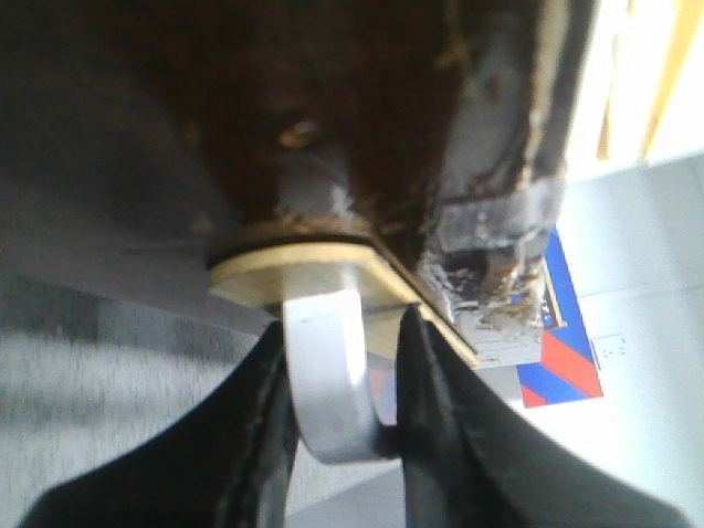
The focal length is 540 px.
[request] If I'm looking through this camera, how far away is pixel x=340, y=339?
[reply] Approximately 4.0 inches.
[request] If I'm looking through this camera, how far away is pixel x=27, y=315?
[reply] Approximately 8.8 inches.
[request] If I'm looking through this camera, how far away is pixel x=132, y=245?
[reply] Approximately 3.4 inches.
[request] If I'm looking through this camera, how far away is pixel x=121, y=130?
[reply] Approximately 2.3 inches.
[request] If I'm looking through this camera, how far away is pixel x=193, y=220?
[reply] Approximately 3.1 inches.
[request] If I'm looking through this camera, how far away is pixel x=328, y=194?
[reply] Approximately 3.0 inches.
